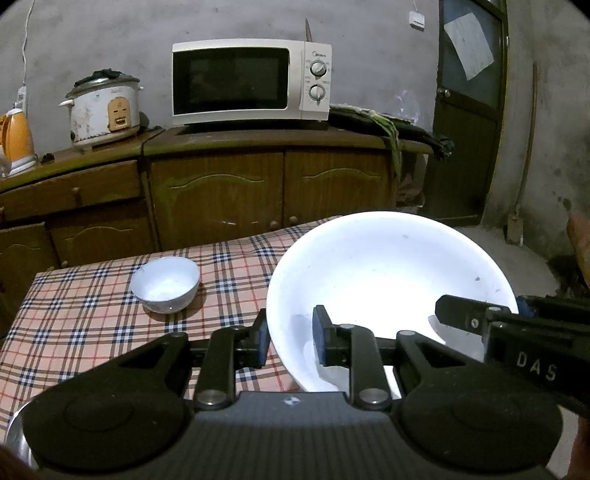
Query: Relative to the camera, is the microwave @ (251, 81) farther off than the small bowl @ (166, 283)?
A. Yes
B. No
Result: A.
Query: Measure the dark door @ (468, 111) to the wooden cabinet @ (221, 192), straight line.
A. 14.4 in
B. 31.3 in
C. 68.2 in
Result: C.
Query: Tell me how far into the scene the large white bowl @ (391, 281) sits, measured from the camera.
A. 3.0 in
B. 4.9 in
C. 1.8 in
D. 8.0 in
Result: D.
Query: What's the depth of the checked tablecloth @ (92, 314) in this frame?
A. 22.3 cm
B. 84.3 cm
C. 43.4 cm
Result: C.
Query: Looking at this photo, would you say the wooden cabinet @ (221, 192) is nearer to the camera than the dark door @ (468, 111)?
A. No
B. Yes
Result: B.
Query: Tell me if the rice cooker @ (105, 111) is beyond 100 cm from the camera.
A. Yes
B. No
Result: B.
